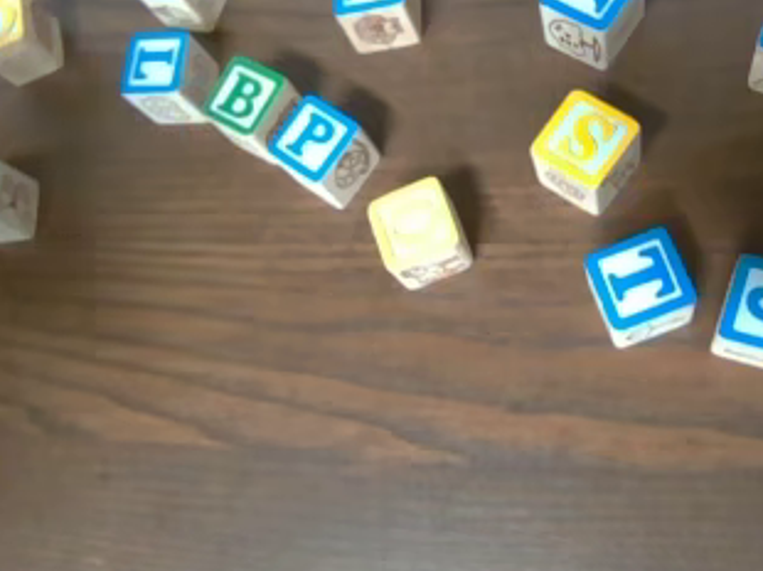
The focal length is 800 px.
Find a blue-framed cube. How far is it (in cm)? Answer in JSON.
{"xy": [643, 291], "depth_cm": 27.3}
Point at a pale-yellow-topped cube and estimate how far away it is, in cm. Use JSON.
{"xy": [419, 235], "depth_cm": 30.2}
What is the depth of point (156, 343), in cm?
35.9
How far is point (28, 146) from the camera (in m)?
0.403
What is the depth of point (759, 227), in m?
0.297
